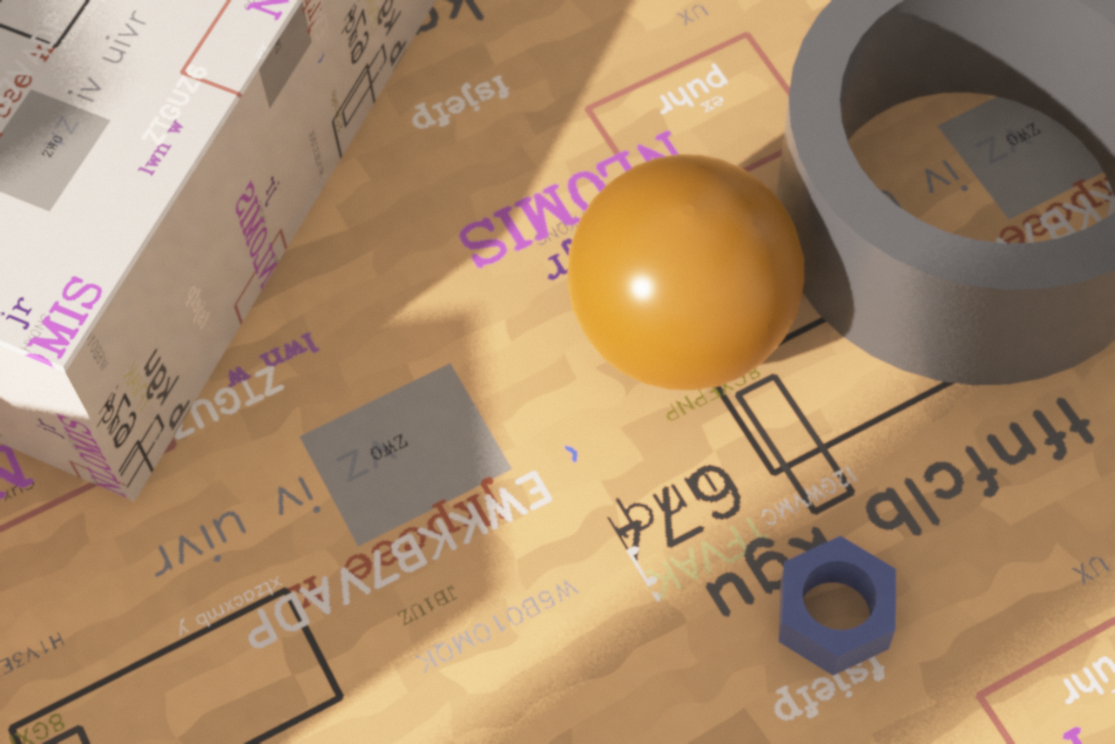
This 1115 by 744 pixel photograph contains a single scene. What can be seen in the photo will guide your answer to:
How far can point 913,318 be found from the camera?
1.575ft

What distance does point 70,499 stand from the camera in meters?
0.494

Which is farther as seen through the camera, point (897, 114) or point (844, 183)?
point (897, 114)

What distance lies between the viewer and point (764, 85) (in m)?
0.544

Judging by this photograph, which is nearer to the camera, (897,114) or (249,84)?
(249,84)

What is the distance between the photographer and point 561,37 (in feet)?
1.817

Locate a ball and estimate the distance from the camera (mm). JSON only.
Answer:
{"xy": [685, 272], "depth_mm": 457}

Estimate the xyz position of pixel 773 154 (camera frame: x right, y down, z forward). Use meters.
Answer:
(0.057, -0.058, 0.534)

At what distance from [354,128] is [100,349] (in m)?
0.121

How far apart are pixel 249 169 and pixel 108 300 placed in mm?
60

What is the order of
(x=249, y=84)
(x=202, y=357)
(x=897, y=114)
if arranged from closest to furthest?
(x=249, y=84)
(x=202, y=357)
(x=897, y=114)

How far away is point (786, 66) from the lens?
54.7cm

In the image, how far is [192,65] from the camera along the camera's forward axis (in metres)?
0.467

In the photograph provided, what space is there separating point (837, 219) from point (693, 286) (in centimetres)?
4.0

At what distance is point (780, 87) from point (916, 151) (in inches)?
1.61

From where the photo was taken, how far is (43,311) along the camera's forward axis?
1.438ft

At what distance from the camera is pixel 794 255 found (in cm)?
47.2

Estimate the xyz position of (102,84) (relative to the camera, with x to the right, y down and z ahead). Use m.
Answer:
(-0.105, -0.066, 0.466)
